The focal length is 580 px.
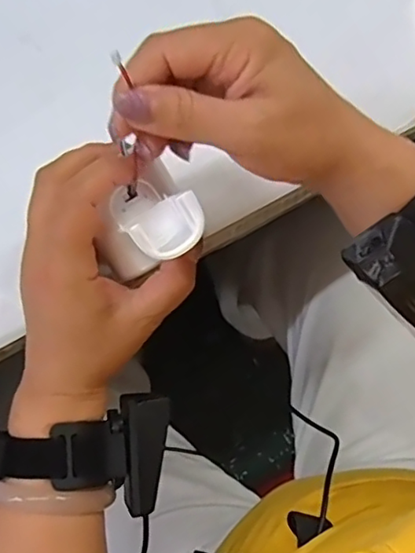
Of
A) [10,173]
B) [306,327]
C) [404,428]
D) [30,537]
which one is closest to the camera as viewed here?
[30,537]

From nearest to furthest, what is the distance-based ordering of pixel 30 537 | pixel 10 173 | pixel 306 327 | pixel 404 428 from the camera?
pixel 30 537
pixel 10 173
pixel 404 428
pixel 306 327

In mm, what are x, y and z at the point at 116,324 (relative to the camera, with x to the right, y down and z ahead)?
(-48, 26, 309)

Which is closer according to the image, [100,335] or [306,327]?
[100,335]

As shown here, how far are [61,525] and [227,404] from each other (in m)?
0.792

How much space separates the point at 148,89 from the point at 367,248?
12.0 centimetres

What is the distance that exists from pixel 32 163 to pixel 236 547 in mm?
299

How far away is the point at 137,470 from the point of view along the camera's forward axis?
0.341 metres

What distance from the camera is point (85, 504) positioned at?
0.309m

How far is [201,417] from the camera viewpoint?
1.074m

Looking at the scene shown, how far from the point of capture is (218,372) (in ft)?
3.502

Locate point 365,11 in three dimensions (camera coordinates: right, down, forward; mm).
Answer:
(115, -191, 431)

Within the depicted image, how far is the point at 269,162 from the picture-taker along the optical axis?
264 mm

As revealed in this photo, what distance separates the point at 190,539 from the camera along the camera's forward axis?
1.595 feet

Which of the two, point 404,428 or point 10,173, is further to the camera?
point 404,428

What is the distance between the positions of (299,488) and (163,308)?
196 mm

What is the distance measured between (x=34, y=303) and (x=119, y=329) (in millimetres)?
48

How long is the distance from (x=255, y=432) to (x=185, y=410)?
0.136m

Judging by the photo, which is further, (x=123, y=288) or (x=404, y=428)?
(x=404, y=428)

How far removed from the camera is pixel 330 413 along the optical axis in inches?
20.88

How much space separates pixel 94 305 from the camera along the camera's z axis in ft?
0.997

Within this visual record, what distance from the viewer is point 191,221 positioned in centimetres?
27.0

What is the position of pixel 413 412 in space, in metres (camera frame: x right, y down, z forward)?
(0.176, 0.117, 0.491)
